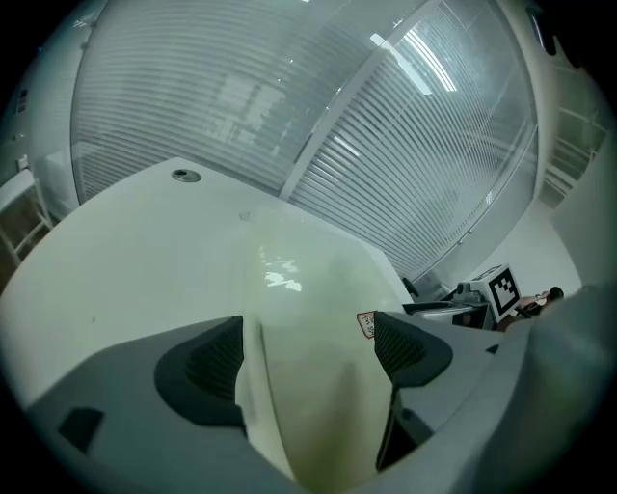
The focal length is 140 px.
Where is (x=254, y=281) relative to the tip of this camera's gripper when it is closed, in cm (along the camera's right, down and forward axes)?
(-8.0, -0.8, 6.7)

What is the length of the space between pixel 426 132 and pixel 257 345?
689 mm

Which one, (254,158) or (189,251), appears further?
(254,158)

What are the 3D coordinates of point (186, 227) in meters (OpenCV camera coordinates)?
(-0.176, -0.027, 0.170)

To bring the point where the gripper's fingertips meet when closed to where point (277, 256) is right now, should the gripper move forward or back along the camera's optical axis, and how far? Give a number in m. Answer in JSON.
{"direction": "forward", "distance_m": 0.121}

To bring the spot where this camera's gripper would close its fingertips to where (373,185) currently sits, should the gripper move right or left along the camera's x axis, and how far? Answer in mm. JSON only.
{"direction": "right", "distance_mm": 215}

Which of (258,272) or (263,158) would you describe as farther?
(263,158)

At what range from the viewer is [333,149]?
377 millimetres

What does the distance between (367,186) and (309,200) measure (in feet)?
0.68

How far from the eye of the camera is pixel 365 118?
1.046ft

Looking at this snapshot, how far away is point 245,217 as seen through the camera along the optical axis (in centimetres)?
25.9

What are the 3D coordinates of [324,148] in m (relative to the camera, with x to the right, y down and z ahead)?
(0.042, -0.284, 0.374)

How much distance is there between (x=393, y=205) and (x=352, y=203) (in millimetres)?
180

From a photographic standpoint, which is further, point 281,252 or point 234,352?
point 281,252

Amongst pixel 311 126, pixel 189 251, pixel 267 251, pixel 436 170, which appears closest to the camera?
pixel 189 251

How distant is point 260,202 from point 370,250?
1.347 feet

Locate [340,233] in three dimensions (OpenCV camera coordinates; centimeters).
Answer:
(9.9, -4.1, 45.7)

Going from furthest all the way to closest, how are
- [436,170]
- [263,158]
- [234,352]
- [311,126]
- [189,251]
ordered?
[436,170] → [263,158] → [311,126] → [189,251] → [234,352]

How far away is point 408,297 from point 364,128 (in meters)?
0.54

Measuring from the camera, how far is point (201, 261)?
5.99 inches

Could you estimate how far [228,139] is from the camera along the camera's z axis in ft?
1.04

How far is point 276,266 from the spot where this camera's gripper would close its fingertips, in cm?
12.1

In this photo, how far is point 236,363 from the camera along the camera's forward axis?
0.06m

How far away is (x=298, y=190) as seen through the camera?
17.87 inches

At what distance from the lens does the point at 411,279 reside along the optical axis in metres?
0.91

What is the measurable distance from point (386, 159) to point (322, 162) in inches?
8.43

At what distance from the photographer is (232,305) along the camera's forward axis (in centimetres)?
14.2
